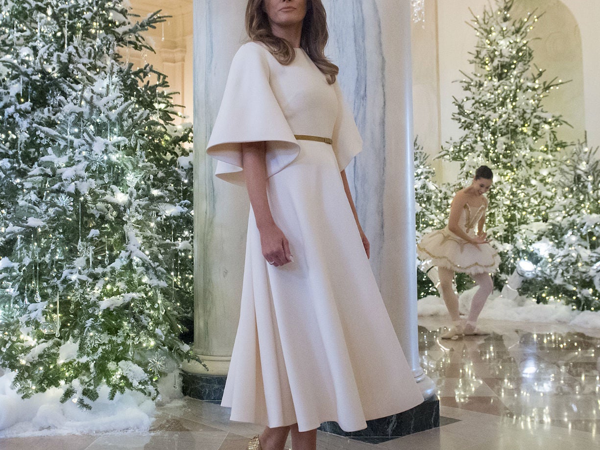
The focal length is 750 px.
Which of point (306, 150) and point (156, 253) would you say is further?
point (156, 253)

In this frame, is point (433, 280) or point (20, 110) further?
point (433, 280)

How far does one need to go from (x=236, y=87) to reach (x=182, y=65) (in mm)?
20074

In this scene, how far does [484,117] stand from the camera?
11.4m

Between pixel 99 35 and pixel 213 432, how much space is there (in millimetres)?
3009

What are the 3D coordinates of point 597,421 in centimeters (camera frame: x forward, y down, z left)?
(445, 109, -164)

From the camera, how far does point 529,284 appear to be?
10.5 m

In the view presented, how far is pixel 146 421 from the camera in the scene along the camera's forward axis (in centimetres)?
419

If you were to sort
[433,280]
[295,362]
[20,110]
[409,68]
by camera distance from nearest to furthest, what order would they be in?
[295,362], [409,68], [20,110], [433,280]

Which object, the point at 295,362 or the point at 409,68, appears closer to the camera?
the point at 295,362

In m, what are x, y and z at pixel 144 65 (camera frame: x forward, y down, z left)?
(5.29, -1.15, 1.12)

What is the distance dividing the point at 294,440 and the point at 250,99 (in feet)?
4.05

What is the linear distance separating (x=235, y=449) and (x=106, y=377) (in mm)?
996

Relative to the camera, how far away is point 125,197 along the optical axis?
4.55 m

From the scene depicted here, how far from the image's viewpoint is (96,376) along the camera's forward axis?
169 inches

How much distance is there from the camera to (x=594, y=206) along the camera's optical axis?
10.6 metres

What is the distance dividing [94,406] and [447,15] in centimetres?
1176

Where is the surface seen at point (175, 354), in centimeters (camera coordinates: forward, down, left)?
(475, 81, 78)

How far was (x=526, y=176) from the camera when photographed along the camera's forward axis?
11.2 m

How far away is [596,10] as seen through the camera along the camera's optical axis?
1236 centimetres

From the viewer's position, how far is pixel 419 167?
1161 cm

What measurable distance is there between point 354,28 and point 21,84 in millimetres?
2419

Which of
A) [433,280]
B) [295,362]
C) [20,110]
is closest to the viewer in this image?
[295,362]
